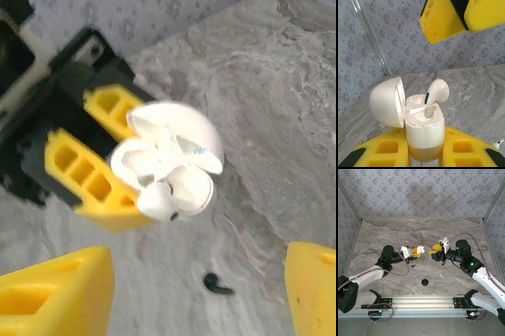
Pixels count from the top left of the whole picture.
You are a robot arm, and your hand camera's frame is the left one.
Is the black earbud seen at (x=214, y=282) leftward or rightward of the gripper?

right

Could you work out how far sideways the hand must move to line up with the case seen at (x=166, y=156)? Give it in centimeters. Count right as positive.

-1.3

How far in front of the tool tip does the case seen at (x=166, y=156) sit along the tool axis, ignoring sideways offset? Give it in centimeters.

6.7

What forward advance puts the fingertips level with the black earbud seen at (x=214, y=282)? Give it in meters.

0.195

